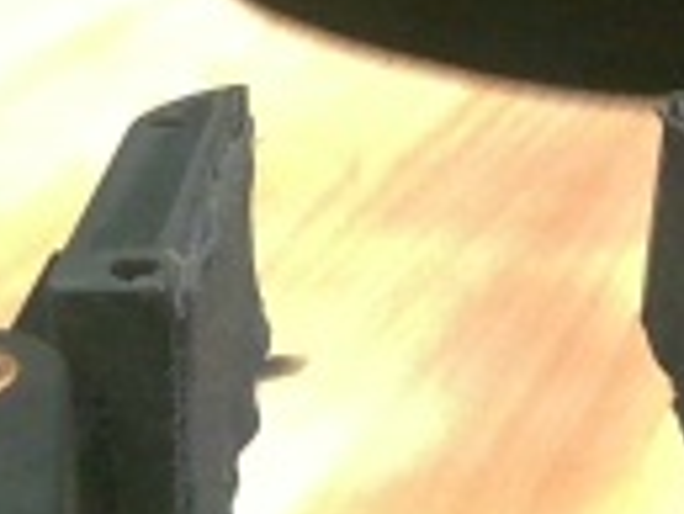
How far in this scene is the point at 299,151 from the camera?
0.440m

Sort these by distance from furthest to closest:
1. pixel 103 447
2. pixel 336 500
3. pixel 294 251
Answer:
pixel 294 251
pixel 336 500
pixel 103 447

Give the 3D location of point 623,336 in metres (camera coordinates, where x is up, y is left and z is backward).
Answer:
(-0.024, -0.086, -0.357)

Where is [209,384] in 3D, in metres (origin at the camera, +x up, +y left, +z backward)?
(-0.009, 0.009, -0.084)

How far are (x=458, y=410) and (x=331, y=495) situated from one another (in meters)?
0.047

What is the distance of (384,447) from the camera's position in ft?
1.069

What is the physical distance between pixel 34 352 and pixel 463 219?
33.8cm

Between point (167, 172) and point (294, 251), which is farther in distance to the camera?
point (294, 251)

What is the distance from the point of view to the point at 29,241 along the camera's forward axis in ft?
1.317

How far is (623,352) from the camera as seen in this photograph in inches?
13.83

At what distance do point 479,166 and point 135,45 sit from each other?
0.572ft

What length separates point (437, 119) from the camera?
1.494 ft

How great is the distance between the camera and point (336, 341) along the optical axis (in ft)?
1.176

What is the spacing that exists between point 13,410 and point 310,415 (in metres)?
0.271

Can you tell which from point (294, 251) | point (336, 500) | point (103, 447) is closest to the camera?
point (103, 447)

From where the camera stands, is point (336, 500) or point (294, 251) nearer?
point (336, 500)

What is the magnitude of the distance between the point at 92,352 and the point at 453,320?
0.293m

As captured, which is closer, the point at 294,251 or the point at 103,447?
the point at 103,447

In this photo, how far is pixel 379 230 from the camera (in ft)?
1.319

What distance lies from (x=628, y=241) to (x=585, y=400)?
0.078m

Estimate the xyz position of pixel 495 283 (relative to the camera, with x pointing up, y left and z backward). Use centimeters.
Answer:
(-0.8, -5.0, -37.7)

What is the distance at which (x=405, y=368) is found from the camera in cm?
34.8

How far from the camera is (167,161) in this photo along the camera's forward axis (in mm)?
92
